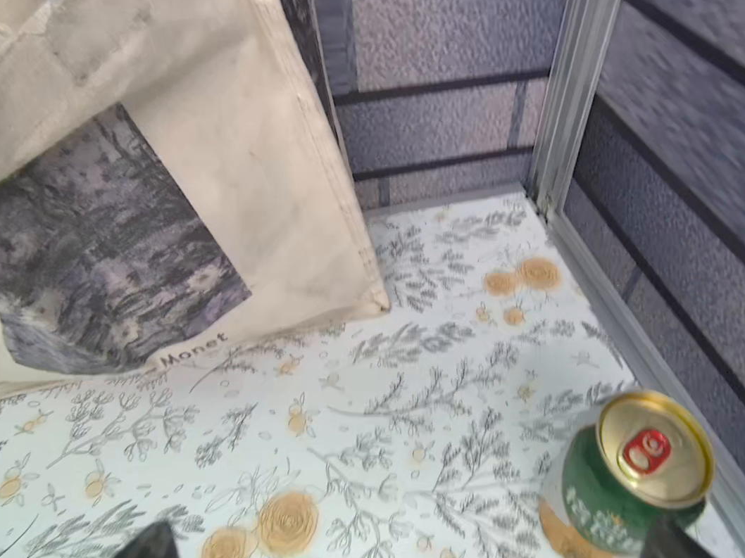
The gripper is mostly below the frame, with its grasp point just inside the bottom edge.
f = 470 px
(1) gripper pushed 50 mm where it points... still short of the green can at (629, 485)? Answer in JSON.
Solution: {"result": true}
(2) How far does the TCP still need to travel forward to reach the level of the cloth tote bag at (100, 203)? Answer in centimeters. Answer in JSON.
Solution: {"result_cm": 15.9}
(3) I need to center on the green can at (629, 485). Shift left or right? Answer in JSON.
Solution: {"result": "right"}
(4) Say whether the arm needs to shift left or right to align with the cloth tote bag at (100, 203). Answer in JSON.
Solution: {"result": "left"}
